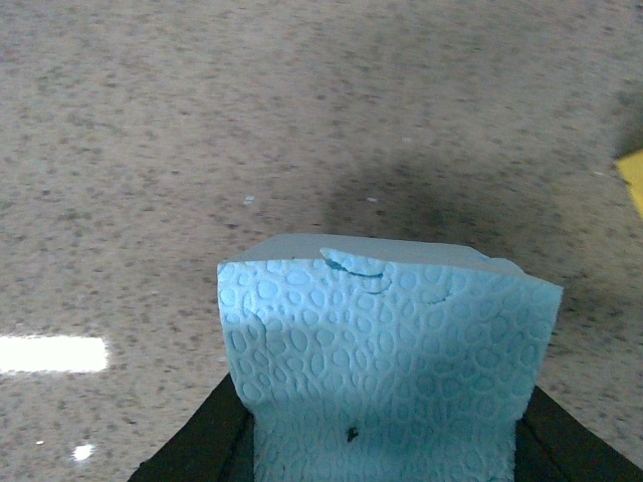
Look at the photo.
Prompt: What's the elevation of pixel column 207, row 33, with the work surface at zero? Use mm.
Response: 0mm.

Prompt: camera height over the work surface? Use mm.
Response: 157mm.

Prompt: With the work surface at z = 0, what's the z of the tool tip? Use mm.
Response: 57mm.

